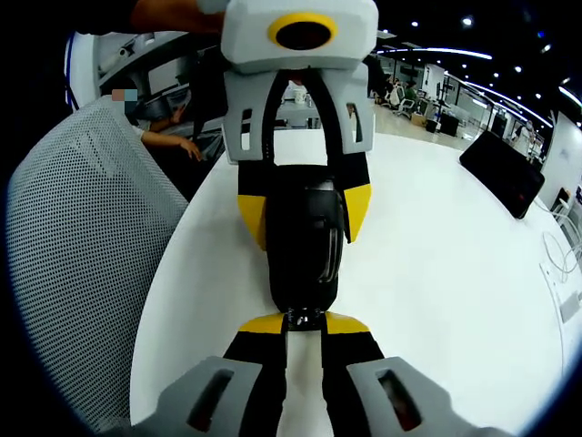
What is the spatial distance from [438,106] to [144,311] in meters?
5.278

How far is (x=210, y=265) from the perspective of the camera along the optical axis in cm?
16.4

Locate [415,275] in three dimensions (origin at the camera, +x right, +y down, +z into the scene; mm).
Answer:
(109, 48, 152)

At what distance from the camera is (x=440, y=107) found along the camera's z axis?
2.961 metres

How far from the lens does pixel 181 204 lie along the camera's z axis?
0.228m

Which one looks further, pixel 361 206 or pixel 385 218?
pixel 385 218

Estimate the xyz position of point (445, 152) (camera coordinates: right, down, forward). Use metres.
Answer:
(0.404, -0.195, 0.389)

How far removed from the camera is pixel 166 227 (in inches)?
8.14

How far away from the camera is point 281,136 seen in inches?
15.62

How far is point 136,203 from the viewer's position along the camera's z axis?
0.166 m

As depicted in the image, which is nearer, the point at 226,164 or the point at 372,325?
the point at 372,325

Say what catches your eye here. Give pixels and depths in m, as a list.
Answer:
- case (306, 246): 0.100 m

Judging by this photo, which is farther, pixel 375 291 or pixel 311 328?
pixel 375 291

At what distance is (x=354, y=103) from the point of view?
102mm

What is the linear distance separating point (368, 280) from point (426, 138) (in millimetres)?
3733

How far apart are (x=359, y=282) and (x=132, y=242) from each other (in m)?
0.236

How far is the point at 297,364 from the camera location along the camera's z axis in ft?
0.348

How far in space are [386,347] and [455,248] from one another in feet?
0.483
